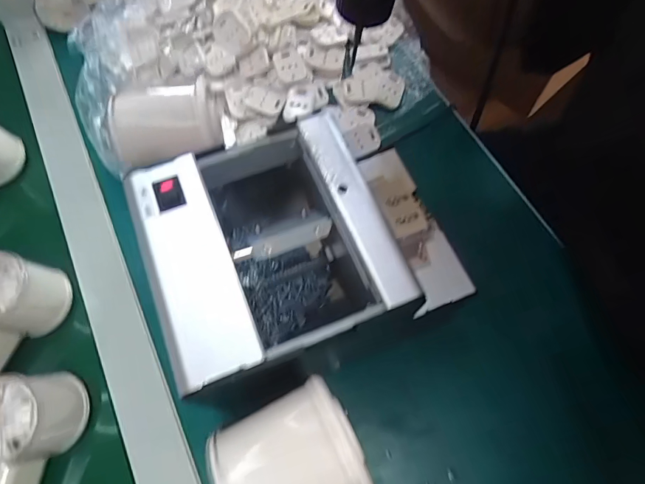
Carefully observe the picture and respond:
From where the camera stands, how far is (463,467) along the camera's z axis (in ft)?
1.263

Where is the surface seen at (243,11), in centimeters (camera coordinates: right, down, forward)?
(-8.1, -23.5, 42.2)

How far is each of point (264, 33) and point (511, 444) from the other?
0.472 meters

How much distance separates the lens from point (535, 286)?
1.445 ft

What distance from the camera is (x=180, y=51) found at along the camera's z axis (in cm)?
41.8

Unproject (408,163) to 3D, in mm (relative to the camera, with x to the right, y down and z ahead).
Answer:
(88, -81, 426)

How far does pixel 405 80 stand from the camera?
431 millimetres

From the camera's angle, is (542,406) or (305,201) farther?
(542,406)

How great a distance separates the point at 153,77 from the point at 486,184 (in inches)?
14.33

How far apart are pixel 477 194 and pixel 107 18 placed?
41.7 centimetres

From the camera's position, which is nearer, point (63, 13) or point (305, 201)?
point (305, 201)

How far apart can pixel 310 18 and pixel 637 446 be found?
1.684 ft

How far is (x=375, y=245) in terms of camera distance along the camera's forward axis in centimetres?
21.3

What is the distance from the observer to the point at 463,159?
429 mm

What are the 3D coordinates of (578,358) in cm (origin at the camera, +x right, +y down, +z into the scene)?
(25.3, 11.6, 41.0)

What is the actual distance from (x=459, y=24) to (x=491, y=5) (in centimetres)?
2.6

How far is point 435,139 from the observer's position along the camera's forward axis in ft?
1.371

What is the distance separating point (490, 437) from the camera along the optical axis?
394 mm

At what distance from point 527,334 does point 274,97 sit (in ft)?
1.166

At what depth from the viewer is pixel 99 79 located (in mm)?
376

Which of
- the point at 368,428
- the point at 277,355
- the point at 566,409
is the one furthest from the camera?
the point at 566,409

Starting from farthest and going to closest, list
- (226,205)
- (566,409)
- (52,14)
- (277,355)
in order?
1. (52,14)
2. (566,409)
3. (226,205)
4. (277,355)

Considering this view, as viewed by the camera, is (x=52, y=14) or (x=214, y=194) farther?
(x=52, y=14)
